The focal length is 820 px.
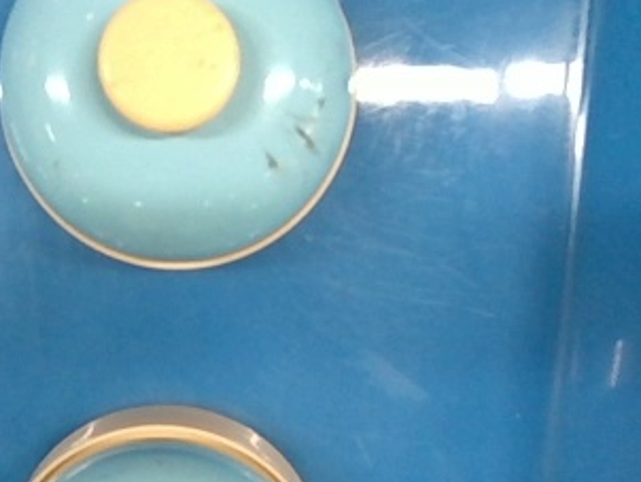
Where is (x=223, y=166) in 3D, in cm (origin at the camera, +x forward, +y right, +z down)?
(12.2, -1.5, -1.1)

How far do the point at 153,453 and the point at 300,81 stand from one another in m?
0.068

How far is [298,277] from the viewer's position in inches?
6.36

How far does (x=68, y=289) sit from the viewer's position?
15.7 cm

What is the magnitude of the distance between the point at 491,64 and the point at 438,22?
13mm

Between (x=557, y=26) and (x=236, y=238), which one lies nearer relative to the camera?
(x=236, y=238)

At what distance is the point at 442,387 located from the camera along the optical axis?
166mm

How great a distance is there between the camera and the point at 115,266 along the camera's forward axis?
0.157m

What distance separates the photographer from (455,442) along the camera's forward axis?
167 mm

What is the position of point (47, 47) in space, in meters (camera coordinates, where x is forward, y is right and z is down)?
(0.120, -0.041, -0.029)

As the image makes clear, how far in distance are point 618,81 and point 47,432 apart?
0.127 m

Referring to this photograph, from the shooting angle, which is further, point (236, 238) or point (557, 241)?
point (557, 241)

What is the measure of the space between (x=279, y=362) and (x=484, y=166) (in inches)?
2.15

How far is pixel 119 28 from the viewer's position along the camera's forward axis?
11.3 centimetres

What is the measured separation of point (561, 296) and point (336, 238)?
1.78 inches

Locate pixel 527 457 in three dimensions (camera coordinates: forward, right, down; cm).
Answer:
(16.9, 4.1, 4.3)

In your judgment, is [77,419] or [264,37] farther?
[77,419]

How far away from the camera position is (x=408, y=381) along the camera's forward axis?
0.165 metres

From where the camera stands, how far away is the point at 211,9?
0.115 m

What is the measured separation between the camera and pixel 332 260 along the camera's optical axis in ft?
0.532
